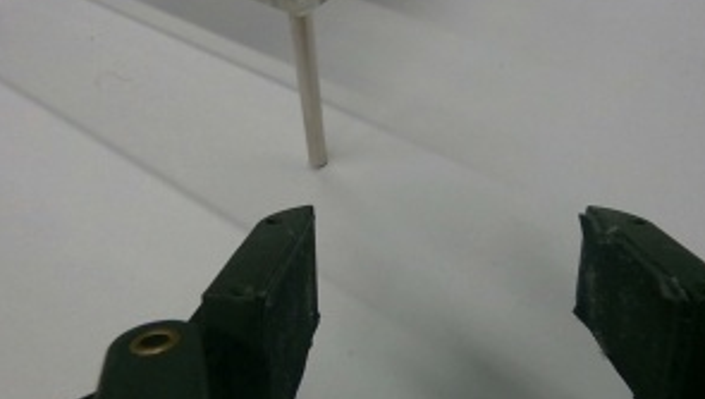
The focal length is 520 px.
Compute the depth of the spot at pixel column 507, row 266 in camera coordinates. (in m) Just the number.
0.145

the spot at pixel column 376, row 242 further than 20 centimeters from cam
No.

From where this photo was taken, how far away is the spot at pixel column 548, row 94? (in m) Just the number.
0.177

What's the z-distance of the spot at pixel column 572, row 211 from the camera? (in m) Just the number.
0.151

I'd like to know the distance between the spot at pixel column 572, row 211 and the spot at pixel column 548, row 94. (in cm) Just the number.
4.8

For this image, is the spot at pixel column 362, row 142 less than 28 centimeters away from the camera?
Yes.

